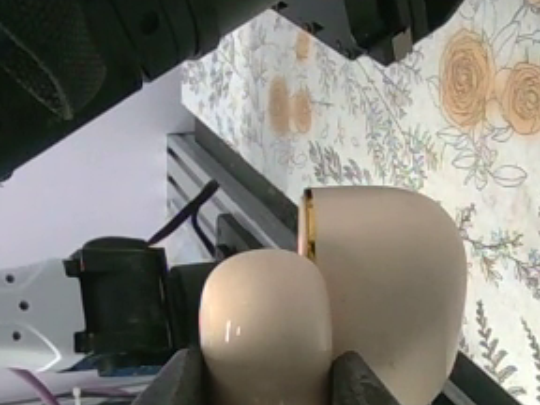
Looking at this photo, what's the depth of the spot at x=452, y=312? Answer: 5.9 inches
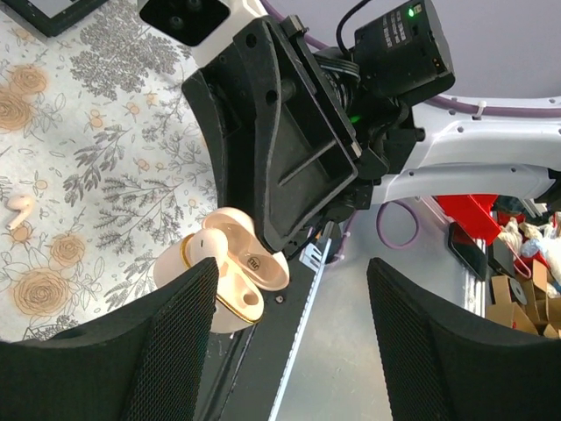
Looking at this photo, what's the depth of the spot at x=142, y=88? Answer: 17.8 inches
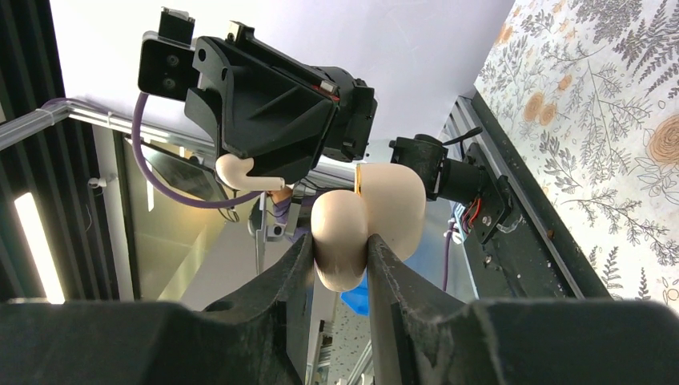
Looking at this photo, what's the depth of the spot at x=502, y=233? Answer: 17.8 inches
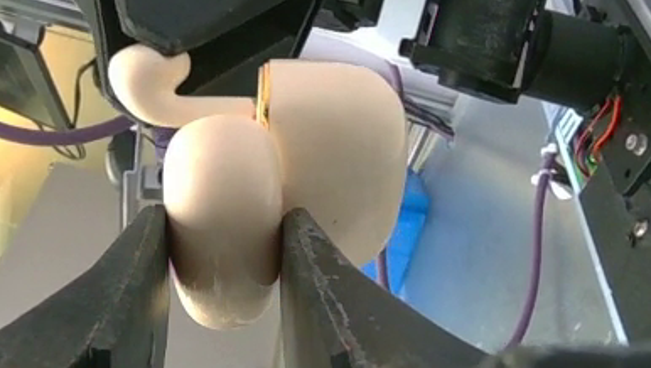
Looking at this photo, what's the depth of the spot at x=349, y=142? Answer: 5.7 inches
